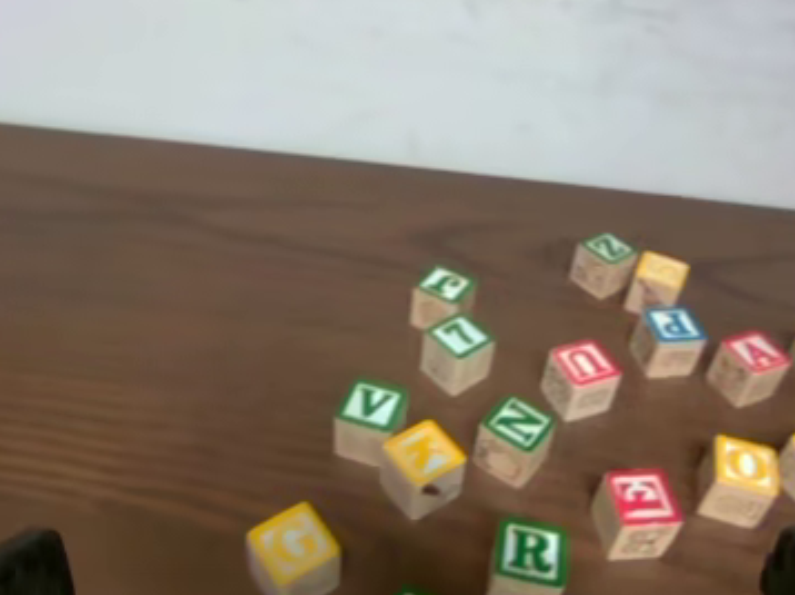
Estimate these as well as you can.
(1) Teleop here, how wide is the yellow block at pixel (x=289, y=542) so I can set the jaws in centimeters?
Solution: 3.0
